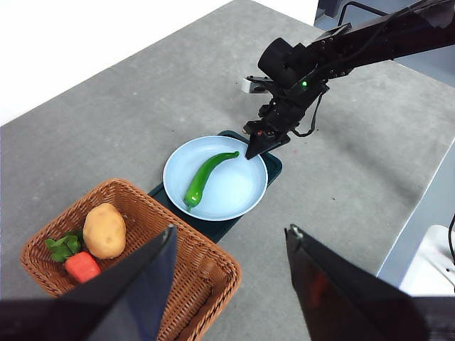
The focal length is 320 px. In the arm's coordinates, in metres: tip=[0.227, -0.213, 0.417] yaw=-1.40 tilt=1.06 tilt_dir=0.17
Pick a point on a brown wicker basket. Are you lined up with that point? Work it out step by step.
Brown wicker basket: pixel (206, 262)
Spot straight below the gripper: below the image
Error right in the image ≈ -0.040 m
Error up in the image ≈ 0.153 m
Image right, in the arm's axes = (cos(yaw), sin(yaw)) = (cos(-1.40), sin(-1.40)) = (0.170, -0.985)
Image up, in the arm's axes = (-sin(yaw), cos(yaw)) = (0.985, 0.170)
Move = error right · image right + error up · image up = -0.040 · (0.170, -0.985) + 0.153 · (0.985, 0.170) = (0.144, 0.065) m
Goal = tip + move = (0.227, -0.213) + (0.144, 0.065) = (0.371, -0.148) m
Length of the move = √(0.144² + 0.065²) = 0.158 m
Lined up (within 0.02 m)? 0.158 ≥ 0.02, so no
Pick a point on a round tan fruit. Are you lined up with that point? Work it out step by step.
Round tan fruit: pixel (104, 231)
Spot straight below the gripper: below the image
Error right in the image ≈ -0.194 m
Error up in the image ≈ 0.184 m
Image right, in the arm's axes = (cos(yaw), sin(yaw)) = (cos(-1.40), sin(-1.40)) = (0.170, -0.985)
Image up, in the arm's axes = (-sin(yaw), cos(yaw)) = (0.985, 0.170)
Move = error right · image right + error up · image up = -0.194 · (0.170, -0.985) + 0.184 · (0.985, 0.170) = (0.148, 0.222) m
Goal = tip + move = (0.227, -0.213) + (0.148, 0.222) = (0.375, 0.009) m
Length of the move = √(0.148² + 0.222²) = 0.267 m
Lined up (within 0.02 m)? 0.267 ≥ 0.02, so no
